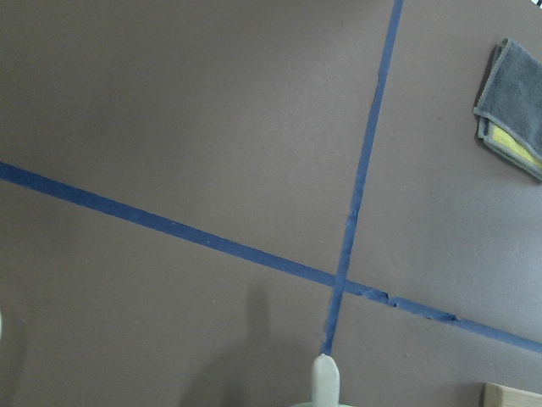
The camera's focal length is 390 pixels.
Q1. does the camera sit more than 620 millimeters from the point at (67, 141)
A1. no

Q2. For the point at (198, 108) and the point at (389, 248), whose distance to the camera is larger?
A2. the point at (389, 248)

Q3. camera to the point at (479, 342) distance pls
Measure in millimeters.
A3. 372 millimeters

Q4. i need the depth for the point at (419, 232)
Measure in millimeters.
A4. 361 millimeters

Q5. Depth of the point at (317, 209) from the viewer? Measure in millimeters.
A5. 322 millimeters

Q6. Depth estimate for the point at (344, 201), please. Measure in millimeters.
A6. 333 millimeters

